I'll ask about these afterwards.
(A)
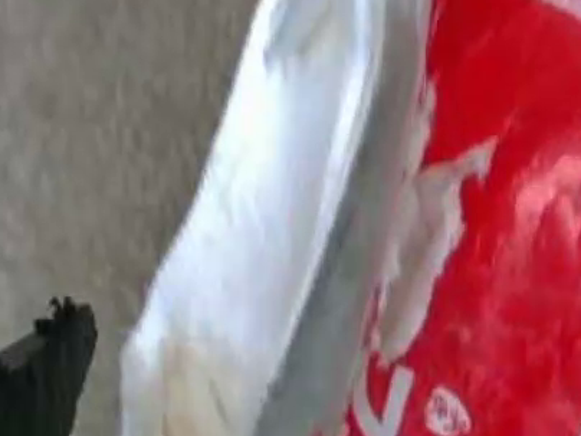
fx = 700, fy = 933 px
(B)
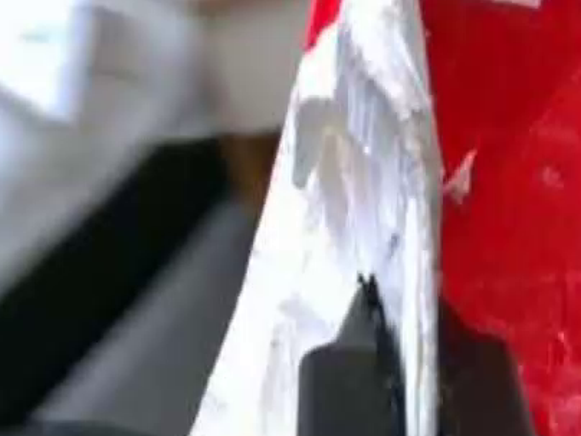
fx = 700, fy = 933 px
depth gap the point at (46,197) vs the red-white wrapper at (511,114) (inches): 28.0
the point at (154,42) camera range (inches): 37.8
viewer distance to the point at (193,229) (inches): 43.9
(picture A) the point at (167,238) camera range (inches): 6.4
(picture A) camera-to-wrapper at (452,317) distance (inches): 5.2
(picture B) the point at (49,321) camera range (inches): 35.2
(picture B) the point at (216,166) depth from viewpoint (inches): 46.3
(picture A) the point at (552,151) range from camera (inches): 5.1
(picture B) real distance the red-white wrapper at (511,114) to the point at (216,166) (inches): 40.6
